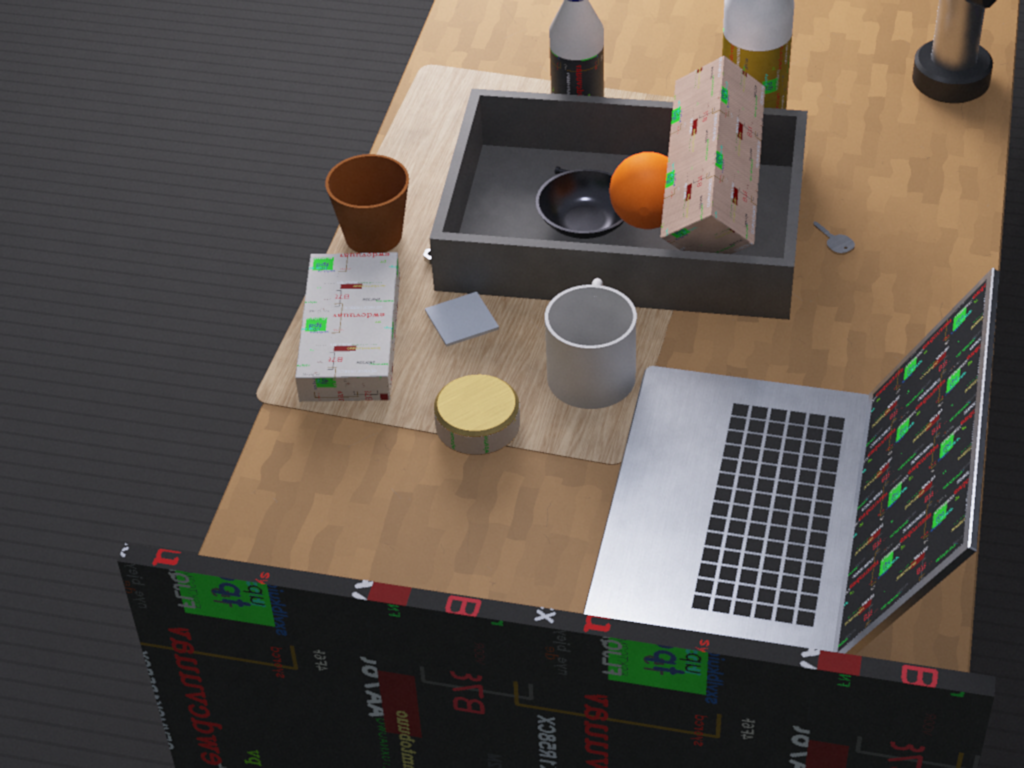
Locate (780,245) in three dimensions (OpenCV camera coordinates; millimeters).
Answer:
(292, -151, 2158)

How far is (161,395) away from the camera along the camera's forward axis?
2.88 m

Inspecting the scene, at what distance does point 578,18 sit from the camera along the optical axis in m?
2.19

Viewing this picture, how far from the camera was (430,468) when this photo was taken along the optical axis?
195.4 cm

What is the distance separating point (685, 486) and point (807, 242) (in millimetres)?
395

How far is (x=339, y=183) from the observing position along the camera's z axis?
2171 millimetres

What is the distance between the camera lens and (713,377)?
2.01 m

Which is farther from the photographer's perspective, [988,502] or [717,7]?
[988,502]

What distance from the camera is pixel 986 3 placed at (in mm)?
2232

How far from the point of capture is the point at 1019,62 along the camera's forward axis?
11.039 ft

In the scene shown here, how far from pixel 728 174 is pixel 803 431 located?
28.6cm

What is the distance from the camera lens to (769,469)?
6.288ft

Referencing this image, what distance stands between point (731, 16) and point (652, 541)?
0.63 meters

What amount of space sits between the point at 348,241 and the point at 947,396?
2.327 ft

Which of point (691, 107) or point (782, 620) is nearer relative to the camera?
point (782, 620)

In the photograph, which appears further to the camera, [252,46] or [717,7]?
[252,46]

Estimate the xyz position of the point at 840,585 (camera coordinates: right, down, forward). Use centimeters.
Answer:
(30.0, 18.4, 181.5)
